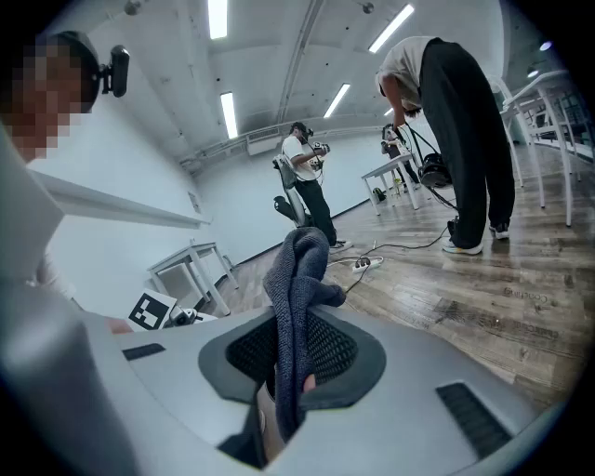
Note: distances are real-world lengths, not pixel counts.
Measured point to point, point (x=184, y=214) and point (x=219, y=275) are one hundred fifty-two centimetres apart.
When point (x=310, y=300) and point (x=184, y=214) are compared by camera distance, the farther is point (x=184, y=214).
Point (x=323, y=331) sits eight centimetres from the camera.
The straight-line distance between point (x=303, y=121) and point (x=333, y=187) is two hundred twelve centimetres.
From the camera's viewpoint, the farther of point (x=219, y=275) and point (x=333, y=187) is point (x=333, y=187).
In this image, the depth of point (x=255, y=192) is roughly three hundred sixty-nine centimetres.
